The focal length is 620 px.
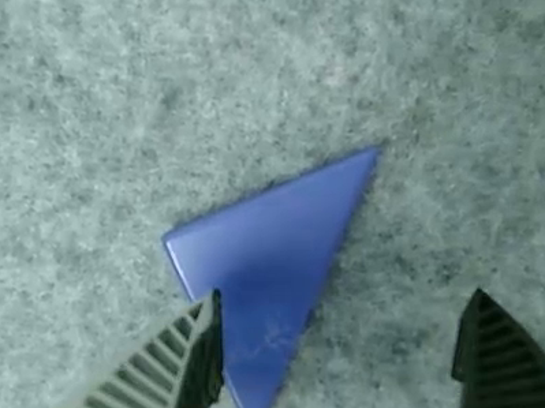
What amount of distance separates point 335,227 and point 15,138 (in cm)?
7.1

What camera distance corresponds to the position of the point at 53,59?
0.133 meters

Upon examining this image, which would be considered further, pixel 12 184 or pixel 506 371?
pixel 12 184

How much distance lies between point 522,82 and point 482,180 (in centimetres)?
2.3

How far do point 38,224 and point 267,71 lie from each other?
0.195ft

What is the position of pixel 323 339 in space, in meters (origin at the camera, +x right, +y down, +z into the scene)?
(0.011, 0.031, 0.138)

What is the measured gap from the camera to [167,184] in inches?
5.32

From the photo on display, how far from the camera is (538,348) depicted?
0.104 m

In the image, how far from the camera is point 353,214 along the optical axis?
0.136m

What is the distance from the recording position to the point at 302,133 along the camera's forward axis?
0.135m

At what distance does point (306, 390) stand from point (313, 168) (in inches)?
1.98

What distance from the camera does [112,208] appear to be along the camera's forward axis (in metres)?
0.136

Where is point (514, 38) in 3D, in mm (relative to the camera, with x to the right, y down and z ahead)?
(53, -36, 135)

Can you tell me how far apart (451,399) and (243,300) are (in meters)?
0.054

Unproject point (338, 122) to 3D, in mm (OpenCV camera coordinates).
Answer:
(14, -18, 134)

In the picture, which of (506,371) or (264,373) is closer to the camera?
(506,371)

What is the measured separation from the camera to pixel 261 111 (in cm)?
13.4

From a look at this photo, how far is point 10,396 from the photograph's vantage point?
0.452 ft

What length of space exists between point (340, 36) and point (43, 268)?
8.2 centimetres

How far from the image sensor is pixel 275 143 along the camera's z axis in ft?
0.442

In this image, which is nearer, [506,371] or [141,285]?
[506,371]
